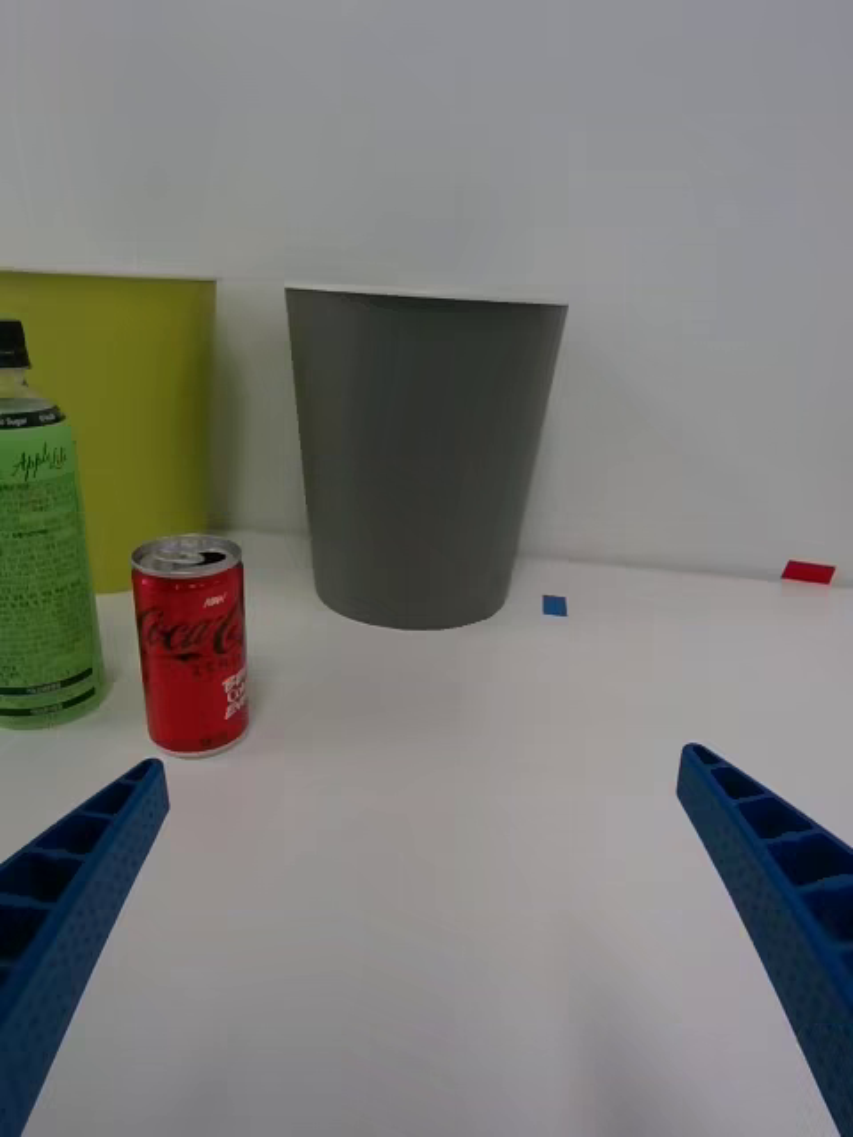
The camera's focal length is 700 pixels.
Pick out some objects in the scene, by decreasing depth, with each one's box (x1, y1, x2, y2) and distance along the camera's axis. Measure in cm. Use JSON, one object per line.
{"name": "red rectangular sticker", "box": [782, 560, 835, 584], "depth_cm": 65.6}
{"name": "blue square sticker", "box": [542, 595, 567, 616], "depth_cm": 57.2}
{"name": "yellow-green bin", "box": [0, 272, 215, 592], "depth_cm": 47.4}
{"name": "gray bin", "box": [286, 290, 565, 629], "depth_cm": 44.5}
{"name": "green plastic bottle", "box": [0, 320, 105, 728], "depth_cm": 36.0}
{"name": "red coca-cola can", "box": [132, 535, 249, 757], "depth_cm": 32.2}

